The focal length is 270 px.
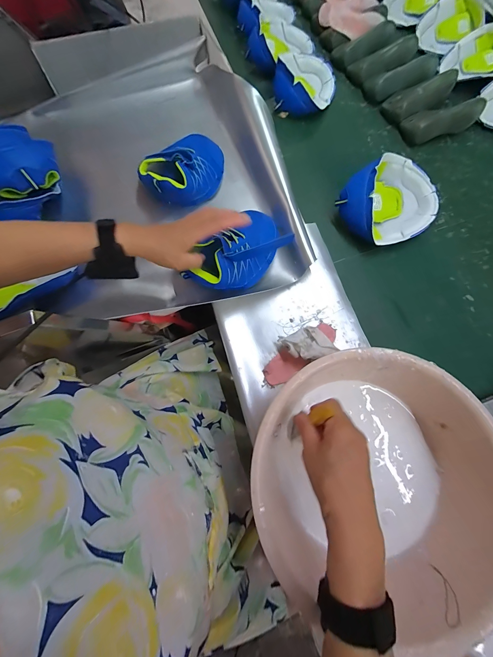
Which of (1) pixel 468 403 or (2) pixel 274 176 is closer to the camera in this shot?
(1) pixel 468 403

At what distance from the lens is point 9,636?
6.04 inches

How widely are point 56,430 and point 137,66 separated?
0.820m

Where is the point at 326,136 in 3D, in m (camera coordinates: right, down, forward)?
(0.203, -0.492, 0.640)

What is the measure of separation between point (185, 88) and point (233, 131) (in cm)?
23.4

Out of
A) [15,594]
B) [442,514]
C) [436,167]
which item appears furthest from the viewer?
[436,167]

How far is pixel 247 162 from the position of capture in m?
0.566

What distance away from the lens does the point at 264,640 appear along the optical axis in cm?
109.5

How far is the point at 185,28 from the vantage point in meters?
0.574

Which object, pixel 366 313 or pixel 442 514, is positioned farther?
pixel 366 313

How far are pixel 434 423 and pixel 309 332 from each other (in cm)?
22.9

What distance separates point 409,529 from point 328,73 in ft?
3.361

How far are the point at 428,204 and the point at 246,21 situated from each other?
29.63 inches

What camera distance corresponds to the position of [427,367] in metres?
0.359

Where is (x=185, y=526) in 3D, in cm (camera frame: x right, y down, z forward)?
(-5.7, 18.5, 28.3)

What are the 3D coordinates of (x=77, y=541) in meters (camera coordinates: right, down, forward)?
(-0.108, 0.135, 0.195)

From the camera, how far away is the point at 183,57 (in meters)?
0.614

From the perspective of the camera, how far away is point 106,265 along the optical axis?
39.9 centimetres

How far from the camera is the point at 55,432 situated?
22.4 centimetres

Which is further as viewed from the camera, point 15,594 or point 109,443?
point 109,443

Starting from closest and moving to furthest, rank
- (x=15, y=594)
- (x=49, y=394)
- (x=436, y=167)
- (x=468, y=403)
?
(x=15, y=594)
(x=49, y=394)
(x=468, y=403)
(x=436, y=167)

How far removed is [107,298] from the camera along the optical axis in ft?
1.731

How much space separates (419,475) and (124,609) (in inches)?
16.34
